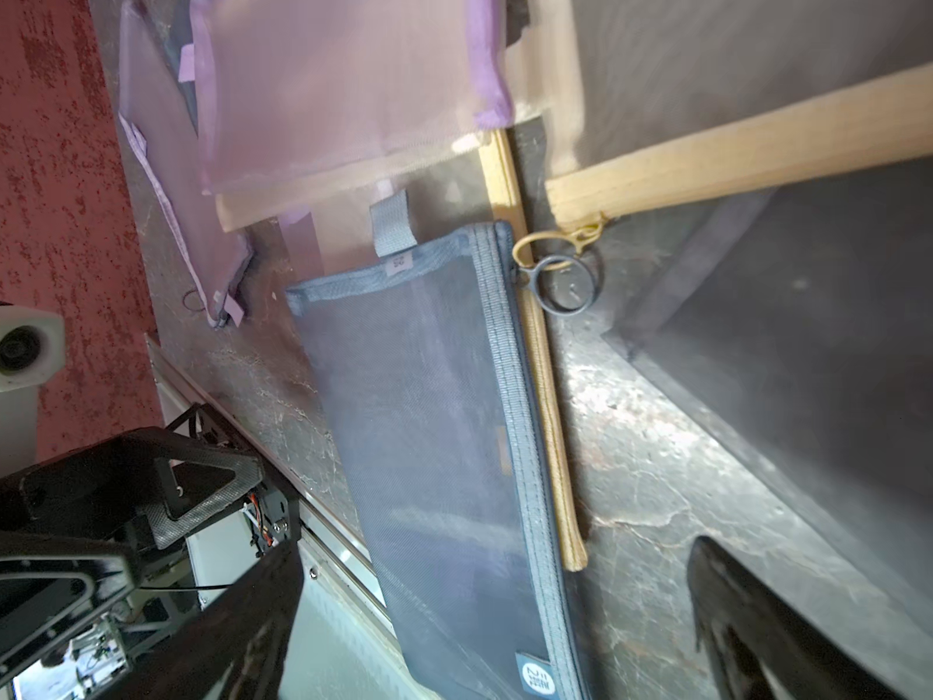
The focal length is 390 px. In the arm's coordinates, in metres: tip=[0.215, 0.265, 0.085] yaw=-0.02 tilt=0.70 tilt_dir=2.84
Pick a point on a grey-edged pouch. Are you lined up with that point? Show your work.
Grey-edged pouch: at (407, 326)
Going straight down, the gripper lands at: (609, 443)
Offset right in the picture ≈ -0.084 m
Offset up in the picture ≈ 0.034 m
Picture right, in the arm's axes = (cos(yaw), sin(yaw)) = (cos(-0.02), sin(-0.02)) = (1.000, -0.020)
Picture up, in the arm's axes = (-sin(yaw), cos(yaw)) = (0.020, 1.000)
Move = offset right · picture right + offset up · picture up = -0.084 · (1.000, -0.020) + 0.034 · (0.020, 1.000) = (-0.083, 0.036) m
Goal = tip + move = (0.215, 0.265) + (-0.083, 0.036) = (0.132, 0.301) m
Length of the move = √((-0.083)² + 0.036²) = 0.090 m
Lined up (within 0.02 m)? 0.090 ≥ 0.02, so no
